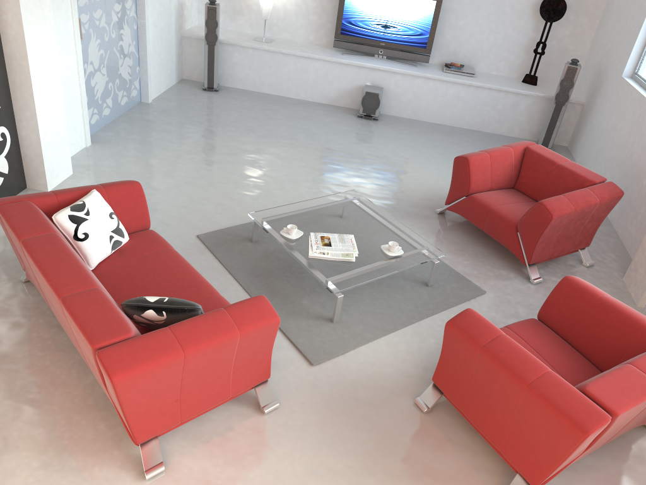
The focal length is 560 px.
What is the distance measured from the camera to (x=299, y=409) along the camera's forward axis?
324cm

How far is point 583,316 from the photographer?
3.40 m

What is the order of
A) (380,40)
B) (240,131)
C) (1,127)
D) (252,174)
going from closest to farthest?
(1,127) < (252,174) < (240,131) < (380,40)

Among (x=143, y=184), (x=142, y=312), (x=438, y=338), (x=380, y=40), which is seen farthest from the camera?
(x=380, y=40)

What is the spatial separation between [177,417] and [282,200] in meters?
2.84

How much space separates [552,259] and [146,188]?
3.71 meters

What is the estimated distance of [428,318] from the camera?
4.10 meters

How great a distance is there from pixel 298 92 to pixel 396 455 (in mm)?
5917

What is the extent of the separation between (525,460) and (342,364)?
1217 mm

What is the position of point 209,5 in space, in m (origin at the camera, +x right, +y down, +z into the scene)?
(-1.46, -3.04, 7.19)

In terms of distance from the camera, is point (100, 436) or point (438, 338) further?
point (438, 338)

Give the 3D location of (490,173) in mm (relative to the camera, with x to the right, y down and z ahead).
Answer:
(1545, -631, 5159)

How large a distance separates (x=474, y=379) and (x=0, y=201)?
296 centimetres

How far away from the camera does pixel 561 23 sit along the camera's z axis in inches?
294

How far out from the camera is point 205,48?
7.46 m

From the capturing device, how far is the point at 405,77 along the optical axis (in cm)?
757

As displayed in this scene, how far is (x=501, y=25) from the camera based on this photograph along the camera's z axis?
7.60m

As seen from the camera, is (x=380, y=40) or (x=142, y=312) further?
(x=380, y=40)

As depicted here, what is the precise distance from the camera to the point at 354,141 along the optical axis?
687 centimetres

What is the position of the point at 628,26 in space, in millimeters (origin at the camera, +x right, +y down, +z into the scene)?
(3486, -2462, 6394)

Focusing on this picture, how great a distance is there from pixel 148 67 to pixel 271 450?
17.7 ft

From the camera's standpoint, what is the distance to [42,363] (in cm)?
329

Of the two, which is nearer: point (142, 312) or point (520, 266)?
point (142, 312)
